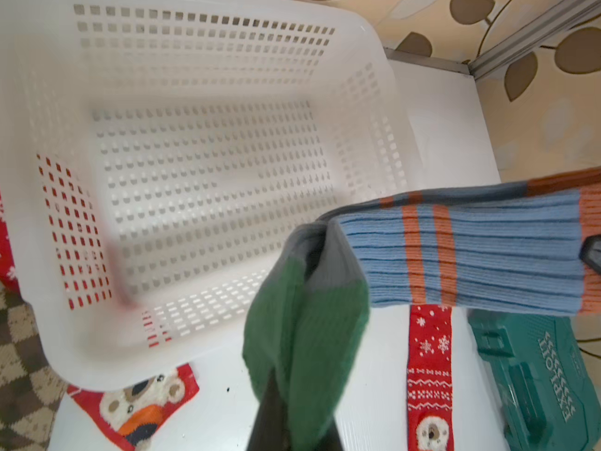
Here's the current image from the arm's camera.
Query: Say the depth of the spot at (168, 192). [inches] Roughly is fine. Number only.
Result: 12
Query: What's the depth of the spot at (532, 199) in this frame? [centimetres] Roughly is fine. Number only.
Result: 20
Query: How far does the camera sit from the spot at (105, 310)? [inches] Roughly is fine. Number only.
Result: 9
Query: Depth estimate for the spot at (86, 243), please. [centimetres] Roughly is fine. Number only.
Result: 24
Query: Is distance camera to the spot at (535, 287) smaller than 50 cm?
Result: Yes
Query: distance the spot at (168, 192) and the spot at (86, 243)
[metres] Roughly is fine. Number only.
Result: 0.09
